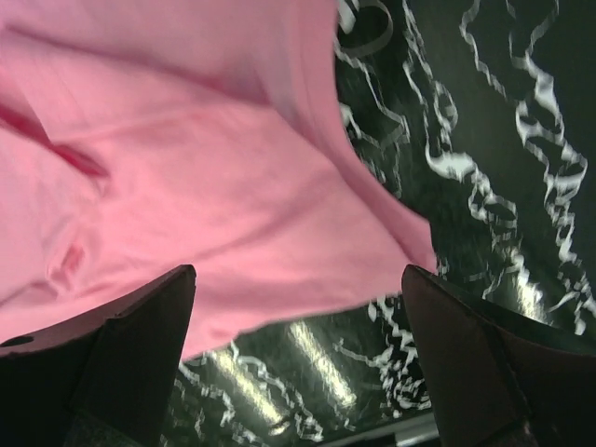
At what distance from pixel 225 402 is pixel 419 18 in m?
0.337

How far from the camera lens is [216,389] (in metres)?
0.328

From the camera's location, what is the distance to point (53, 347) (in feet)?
0.230

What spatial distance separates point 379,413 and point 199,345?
195 mm

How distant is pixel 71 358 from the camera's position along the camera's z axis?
2.74 inches

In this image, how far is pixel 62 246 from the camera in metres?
0.231

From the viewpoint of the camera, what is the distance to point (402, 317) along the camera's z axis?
0.951 feet

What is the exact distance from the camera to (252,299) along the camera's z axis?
26.1 cm

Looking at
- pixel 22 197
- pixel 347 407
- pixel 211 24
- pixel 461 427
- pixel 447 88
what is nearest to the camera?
pixel 461 427

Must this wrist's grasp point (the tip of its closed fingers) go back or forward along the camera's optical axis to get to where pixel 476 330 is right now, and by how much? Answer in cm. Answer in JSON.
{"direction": "back", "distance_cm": 6.2}

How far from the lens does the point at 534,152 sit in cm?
22.4

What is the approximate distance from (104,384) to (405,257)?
0.652 feet

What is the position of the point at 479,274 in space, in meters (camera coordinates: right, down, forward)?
(0.132, 0.035, 0.270)

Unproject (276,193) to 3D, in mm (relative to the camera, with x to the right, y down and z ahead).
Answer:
(-16, -21, 227)

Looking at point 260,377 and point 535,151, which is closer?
point 535,151

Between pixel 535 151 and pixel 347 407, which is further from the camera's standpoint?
pixel 347 407

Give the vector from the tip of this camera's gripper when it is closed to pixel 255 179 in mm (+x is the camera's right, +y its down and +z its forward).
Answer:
(-26, -49, 74)

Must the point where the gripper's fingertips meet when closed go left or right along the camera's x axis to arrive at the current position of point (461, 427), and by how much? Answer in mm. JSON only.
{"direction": "right", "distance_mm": 44}

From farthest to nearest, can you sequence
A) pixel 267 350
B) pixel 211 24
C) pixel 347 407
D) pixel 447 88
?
pixel 347 407 > pixel 267 350 > pixel 447 88 > pixel 211 24

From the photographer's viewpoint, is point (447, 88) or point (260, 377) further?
point (260, 377)

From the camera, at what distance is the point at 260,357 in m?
0.309

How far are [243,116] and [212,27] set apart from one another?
1.83 inches

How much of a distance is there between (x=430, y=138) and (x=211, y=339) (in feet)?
0.674

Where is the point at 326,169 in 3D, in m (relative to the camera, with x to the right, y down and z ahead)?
(0.015, -0.035, 0.220)

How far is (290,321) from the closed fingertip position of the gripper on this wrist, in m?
0.151

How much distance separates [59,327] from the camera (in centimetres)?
8.7

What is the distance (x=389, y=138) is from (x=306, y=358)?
19.5 centimetres
